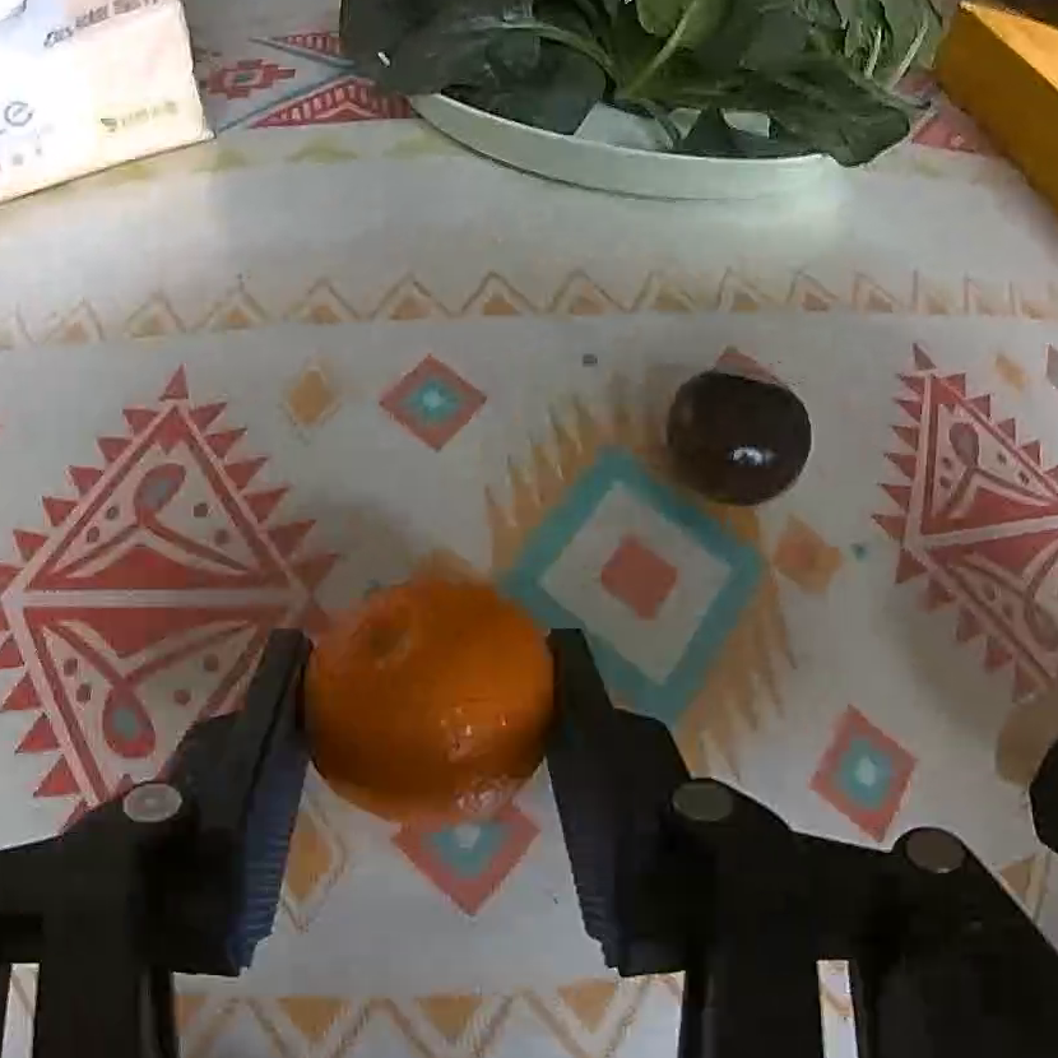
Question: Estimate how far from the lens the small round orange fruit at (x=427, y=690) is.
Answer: 9.9 cm

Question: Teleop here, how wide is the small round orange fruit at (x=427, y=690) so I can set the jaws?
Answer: 3.4 cm

